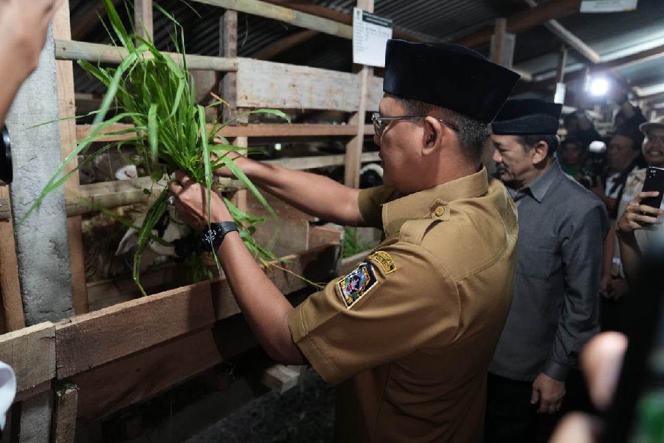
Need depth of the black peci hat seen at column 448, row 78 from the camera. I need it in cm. roughly 109.1cm
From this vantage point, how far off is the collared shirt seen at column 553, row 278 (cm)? roughly 162.0cm
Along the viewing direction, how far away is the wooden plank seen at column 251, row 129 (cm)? roughly 159.4cm
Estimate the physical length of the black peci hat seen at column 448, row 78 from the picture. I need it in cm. roughly 26.0cm
